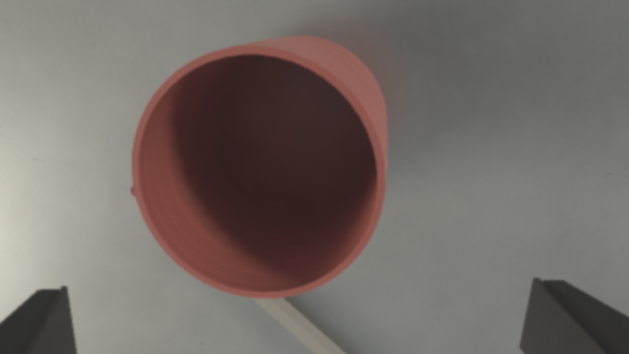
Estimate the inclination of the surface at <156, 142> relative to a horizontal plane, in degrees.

90

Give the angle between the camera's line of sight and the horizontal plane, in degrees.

73

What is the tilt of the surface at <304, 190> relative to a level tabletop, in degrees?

0

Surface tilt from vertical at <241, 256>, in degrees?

1

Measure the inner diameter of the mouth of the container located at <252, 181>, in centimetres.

5.9

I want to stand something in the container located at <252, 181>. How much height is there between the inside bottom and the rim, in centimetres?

6.9

